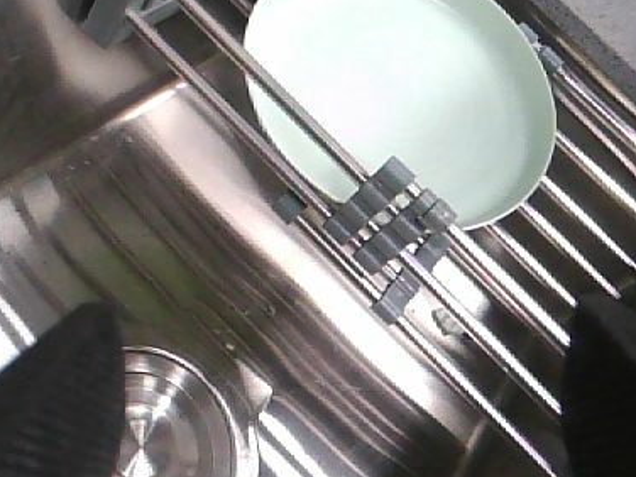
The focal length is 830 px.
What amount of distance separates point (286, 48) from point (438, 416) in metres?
0.22

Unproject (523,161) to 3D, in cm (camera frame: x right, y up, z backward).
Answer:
(11.7, 4.3, -46.4)

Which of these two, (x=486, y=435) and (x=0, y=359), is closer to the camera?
(x=0, y=359)

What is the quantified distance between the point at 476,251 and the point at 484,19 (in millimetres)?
185

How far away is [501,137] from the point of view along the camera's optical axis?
475 mm

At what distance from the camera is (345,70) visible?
0.47 m

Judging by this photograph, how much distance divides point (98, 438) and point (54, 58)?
1.067ft

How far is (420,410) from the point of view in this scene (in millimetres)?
456

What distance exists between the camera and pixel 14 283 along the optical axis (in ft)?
1.46

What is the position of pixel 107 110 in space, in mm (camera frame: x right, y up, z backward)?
(-111, 67, -437)

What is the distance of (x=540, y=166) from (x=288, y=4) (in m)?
0.17

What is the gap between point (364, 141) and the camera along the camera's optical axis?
449mm

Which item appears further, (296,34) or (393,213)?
(296,34)

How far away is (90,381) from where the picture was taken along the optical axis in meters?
0.10

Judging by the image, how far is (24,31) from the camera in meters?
0.35

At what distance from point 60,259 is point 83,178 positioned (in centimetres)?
4.5

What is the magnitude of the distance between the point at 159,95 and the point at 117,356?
1.152ft

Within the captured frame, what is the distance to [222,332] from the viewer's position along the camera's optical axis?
43.0 cm

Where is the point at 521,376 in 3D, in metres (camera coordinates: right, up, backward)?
(0.097, -0.065, -0.401)

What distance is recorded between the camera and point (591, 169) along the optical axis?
51.8 cm

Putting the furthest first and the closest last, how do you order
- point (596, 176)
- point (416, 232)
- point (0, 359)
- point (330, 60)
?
point (596, 176) → point (330, 60) → point (0, 359) → point (416, 232)

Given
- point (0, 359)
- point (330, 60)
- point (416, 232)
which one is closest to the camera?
point (416, 232)
